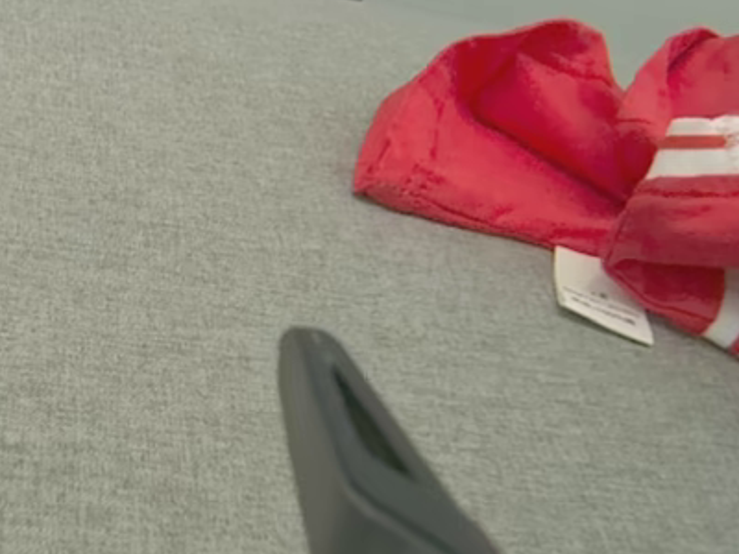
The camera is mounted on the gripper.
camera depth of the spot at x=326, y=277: 0.247 meters
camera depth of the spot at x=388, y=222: 0.276 meters
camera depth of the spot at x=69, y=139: 0.254 meters
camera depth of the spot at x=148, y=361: 0.201 meters
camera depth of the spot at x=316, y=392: 0.096 meters
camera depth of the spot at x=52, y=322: 0.198 meters
